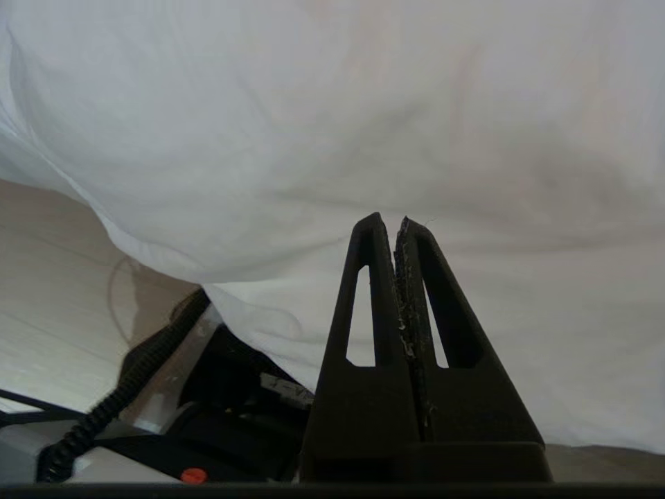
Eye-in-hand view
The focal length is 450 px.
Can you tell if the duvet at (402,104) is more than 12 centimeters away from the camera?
yes
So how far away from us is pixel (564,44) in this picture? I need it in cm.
~18.1 centimeters
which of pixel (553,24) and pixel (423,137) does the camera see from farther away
pixel (423,137)
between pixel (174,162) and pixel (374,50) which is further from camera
pixel (174,162)
